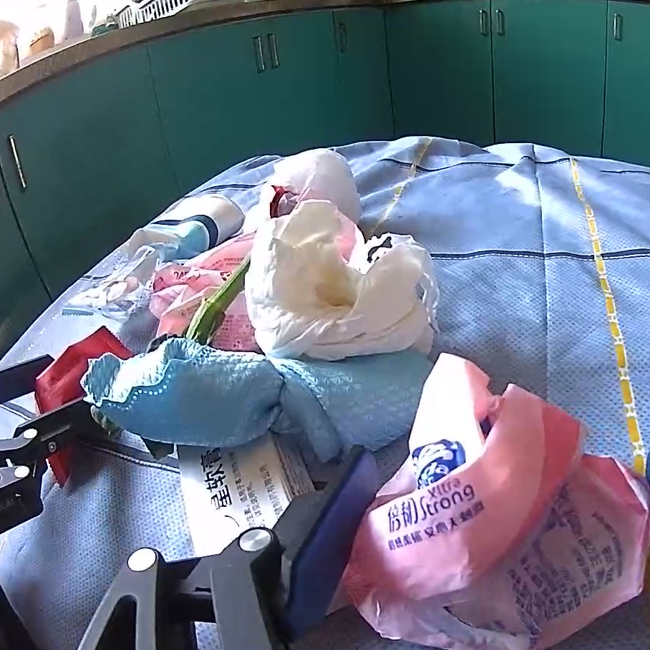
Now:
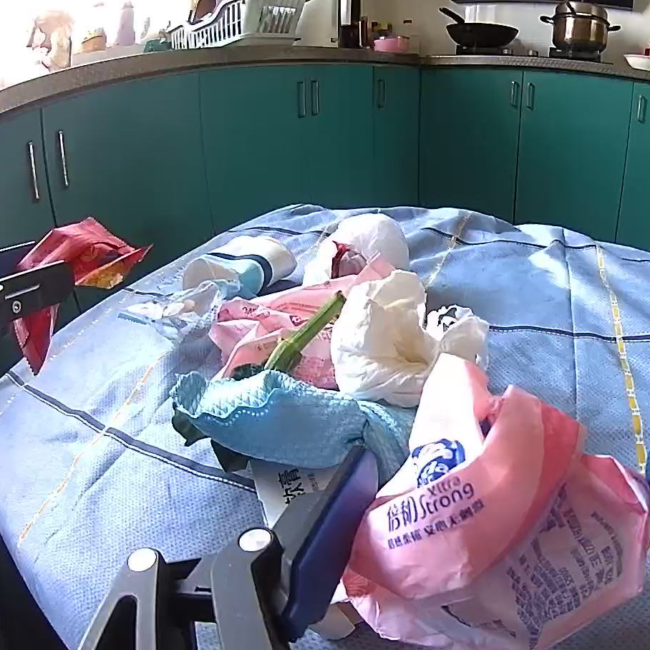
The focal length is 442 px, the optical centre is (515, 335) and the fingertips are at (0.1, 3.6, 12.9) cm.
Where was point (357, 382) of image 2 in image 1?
[273, 338]
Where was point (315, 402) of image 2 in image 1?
[218, 369]
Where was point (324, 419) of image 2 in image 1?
[230, 387]
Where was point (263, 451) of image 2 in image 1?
[170, 434]
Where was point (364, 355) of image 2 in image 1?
[276, 305]
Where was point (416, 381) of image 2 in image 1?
[339, 330]
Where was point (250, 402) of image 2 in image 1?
[150, 379]
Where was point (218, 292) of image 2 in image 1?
[158, 261]
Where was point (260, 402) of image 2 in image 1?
[159, 378]
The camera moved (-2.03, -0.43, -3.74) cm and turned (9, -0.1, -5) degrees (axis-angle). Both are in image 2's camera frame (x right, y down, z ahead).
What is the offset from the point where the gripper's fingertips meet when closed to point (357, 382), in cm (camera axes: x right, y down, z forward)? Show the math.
Same point in image 1: (273, 338)
Lens distortion: too large to triangulate
Depth by eye ~ 17.6 cm
Right of the camera ~ -6.6 cm
Down from the camera ~ 2.0 cm
Offset = (right, down, depth) - fingertips = (-6.6, 2.0, 17.6) - (0.1, 3.6, 12.9) = (-6.7, -1.6, 4.7) cm
Between the fingers? no
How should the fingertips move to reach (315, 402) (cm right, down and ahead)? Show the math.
Same point in image 1: (218, 369)
Lens distortion: too large to triangulate
Depth by eye ~ 15.1 cm
Right of the camera ~ -7.5 cm
Down from the camera ~ 2.5 cm
Offset = (right, down, depth) - fingertips = (-7.5, 2.5, 15.1) - (0.1, 3.6, 12.9) = (-7.6, -1.1, 2.2) cm
Between the fingers? no
